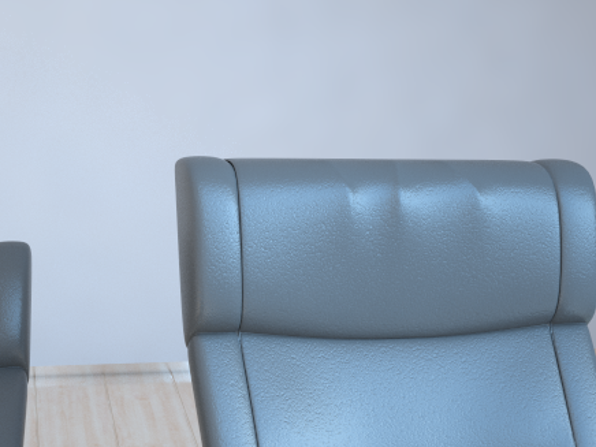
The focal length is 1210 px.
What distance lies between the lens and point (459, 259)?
82.0 inches

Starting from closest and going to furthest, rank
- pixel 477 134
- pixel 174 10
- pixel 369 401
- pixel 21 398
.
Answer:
pixel 369 401
pixel 21 398
pixel 174 10
pixel 477 134

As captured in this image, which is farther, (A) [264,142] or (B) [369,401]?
(A) [264,142]

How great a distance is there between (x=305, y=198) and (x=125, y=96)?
238 centimetres

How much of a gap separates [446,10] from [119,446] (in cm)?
196

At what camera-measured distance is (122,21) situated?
421 cm

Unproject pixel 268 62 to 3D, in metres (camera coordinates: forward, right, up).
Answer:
(4.37, -0.11, 0.58)

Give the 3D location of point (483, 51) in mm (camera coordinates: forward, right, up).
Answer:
(4542, 696, 648)

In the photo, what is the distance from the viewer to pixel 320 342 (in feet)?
6.74

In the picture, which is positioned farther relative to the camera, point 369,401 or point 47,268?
point 47,268

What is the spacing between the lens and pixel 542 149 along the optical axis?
185 inches

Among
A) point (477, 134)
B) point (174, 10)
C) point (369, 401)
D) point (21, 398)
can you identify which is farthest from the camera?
point (477, 134)

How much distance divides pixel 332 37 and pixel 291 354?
254 centimetres

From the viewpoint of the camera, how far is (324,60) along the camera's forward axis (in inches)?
174

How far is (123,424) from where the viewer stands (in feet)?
13.3

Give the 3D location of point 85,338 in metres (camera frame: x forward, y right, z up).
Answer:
(4.46, -0.78, -0.42)

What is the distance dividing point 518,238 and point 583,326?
21 centimetres

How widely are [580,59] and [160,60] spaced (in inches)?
63.5

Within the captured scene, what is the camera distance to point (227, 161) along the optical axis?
2.08 meters

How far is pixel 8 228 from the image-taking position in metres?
4.30

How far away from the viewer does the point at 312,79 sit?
4.42 meters

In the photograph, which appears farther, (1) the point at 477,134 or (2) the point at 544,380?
(1) the point at 477,134

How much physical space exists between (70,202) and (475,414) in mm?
2565
